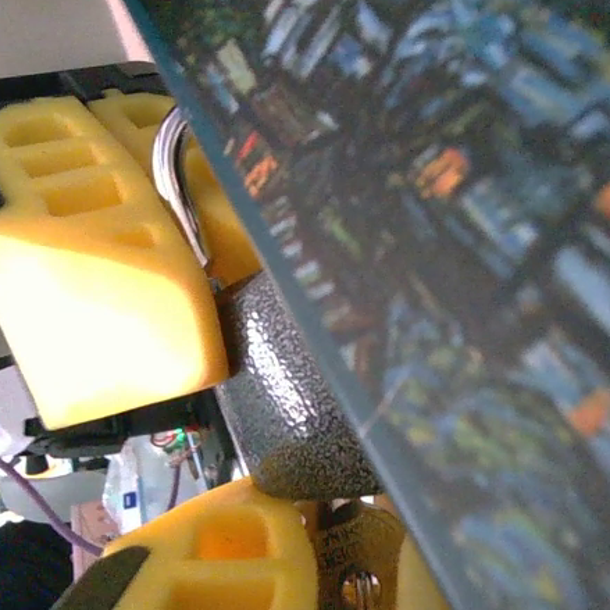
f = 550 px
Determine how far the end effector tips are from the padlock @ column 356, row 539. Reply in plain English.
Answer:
13 mm from the fingertips.
